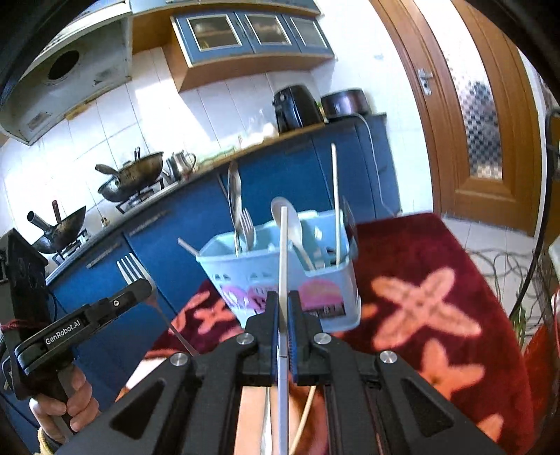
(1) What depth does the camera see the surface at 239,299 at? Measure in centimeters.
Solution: Around 27.8 cm
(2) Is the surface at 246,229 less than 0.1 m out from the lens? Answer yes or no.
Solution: No
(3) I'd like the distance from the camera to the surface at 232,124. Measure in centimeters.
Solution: Around 114.7 cm
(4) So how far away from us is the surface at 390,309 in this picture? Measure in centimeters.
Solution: Around 24.9 cm
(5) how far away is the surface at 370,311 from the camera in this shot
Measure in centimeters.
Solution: Around 26.1 cm
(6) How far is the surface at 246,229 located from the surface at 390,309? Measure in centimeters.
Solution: Around 21.9 cm
